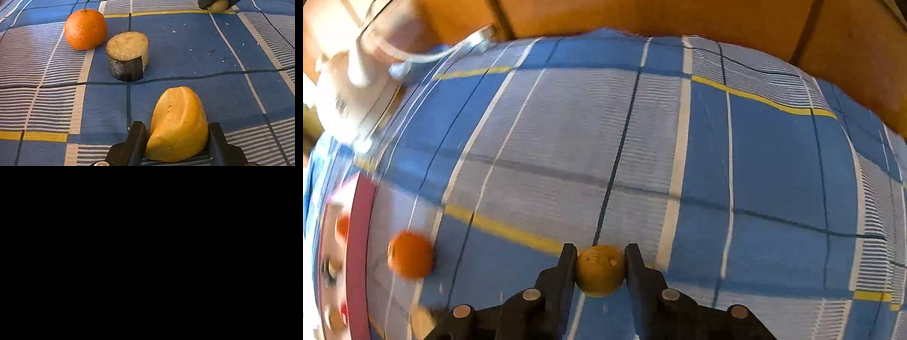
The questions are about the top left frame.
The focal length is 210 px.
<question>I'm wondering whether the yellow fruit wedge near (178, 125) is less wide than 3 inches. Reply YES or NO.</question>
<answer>YES</answer>
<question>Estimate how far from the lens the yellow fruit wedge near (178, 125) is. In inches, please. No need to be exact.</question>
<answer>4 inches</answer>
